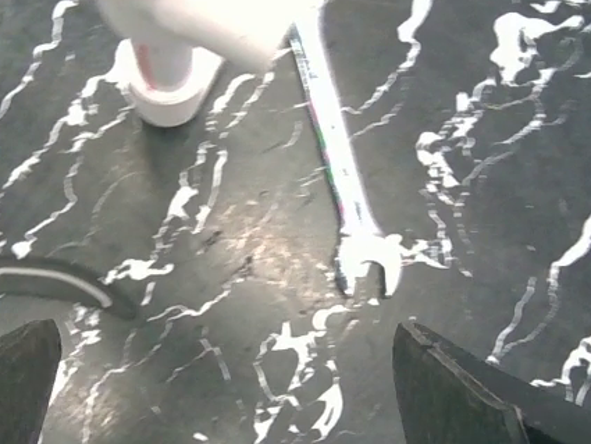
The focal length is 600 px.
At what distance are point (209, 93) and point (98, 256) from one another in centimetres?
9.7

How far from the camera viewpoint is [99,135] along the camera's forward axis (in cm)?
29.1

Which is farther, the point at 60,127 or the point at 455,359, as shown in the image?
the point at 60,127

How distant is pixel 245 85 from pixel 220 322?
11.9 cm

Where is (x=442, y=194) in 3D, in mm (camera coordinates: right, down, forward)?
(76, -14, 322)

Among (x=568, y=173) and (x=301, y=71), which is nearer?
(x=301, y=71)

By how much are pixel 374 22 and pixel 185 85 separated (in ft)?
0.41

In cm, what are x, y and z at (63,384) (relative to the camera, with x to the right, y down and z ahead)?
(-11.1, 7.7, 27.5)

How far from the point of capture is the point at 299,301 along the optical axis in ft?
0.99

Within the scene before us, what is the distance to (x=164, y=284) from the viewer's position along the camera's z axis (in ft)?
0.95

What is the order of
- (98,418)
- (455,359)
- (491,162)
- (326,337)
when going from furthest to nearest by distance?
(491,162) > (326,337) > (98,418) > (455,359)

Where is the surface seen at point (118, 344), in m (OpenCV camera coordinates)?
(-0.085, 0.059, 0.282)

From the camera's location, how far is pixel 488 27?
13.25 inches

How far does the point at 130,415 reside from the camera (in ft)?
0.92

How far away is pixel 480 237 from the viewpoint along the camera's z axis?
1.061ft

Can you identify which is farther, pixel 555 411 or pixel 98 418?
pixel 98 418

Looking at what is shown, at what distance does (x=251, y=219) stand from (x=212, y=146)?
4.1 cm

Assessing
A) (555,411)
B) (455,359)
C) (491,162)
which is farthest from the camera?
(491,162)

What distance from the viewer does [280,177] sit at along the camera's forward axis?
0.31 metres

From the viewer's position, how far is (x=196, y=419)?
0.28 meters

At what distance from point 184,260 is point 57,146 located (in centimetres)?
8.2

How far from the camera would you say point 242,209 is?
0.30 meters

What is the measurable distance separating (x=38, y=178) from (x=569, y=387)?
29.3 centimetres
